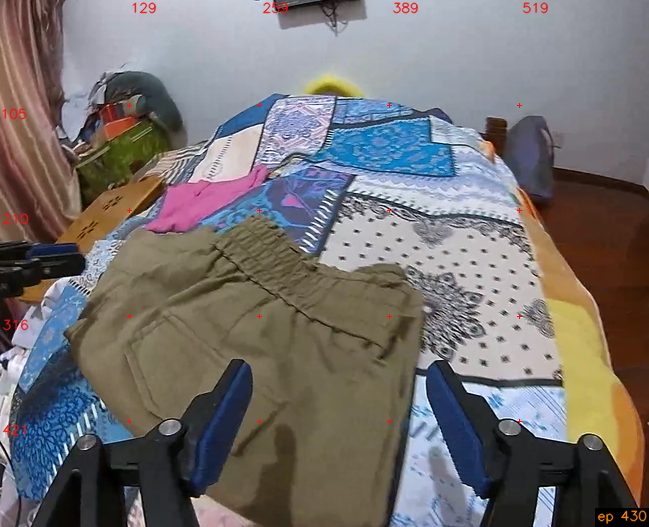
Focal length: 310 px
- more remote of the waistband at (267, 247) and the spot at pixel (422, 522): the waistband at (267, 247)
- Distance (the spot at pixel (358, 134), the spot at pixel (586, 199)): 60.7 inches
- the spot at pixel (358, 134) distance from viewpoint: 25.1 inches
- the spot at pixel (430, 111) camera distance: 33.0 inches
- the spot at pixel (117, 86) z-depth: 49.1 inches
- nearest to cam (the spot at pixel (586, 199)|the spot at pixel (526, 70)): the spot at pixel (526, 70)
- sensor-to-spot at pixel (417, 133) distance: 21.6 inches
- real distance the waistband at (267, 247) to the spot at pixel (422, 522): 8.9 inches
